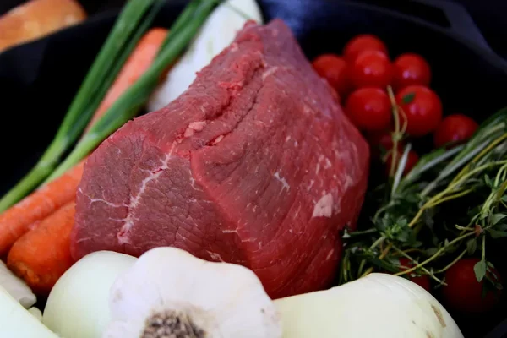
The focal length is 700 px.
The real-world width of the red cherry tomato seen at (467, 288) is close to 0.027 m.
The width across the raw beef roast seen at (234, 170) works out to 0.136 m.
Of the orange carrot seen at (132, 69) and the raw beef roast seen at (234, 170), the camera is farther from the orange carrot.
